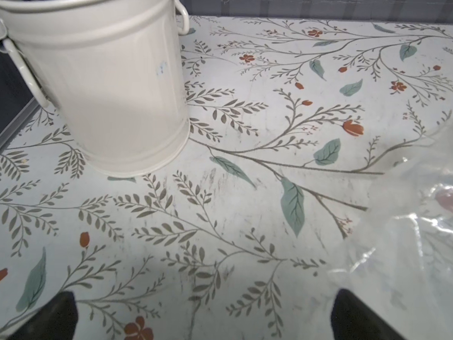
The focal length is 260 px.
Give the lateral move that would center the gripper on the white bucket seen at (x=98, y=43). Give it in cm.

My estimate is 4.8cm left.

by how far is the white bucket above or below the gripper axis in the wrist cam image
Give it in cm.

7.7cm up.

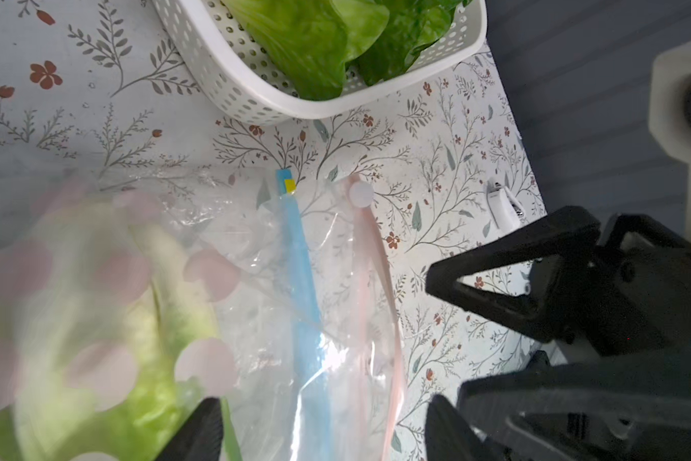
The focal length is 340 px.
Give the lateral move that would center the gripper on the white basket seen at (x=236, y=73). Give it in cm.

My estimate is 4.8cm left.

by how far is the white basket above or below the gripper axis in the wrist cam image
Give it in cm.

7.0cm up.

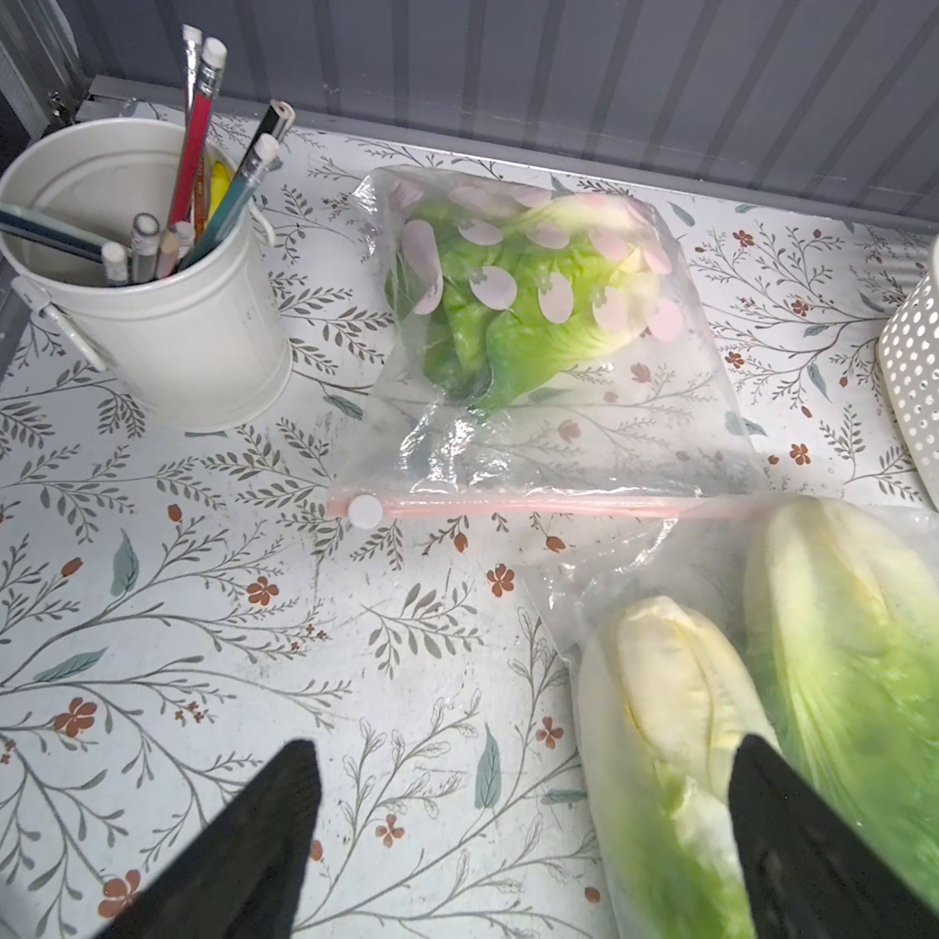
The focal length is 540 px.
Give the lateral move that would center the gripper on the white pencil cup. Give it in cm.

My estimate is 15.3cm left.

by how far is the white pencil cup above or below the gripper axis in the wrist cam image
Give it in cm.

2.6cm up.

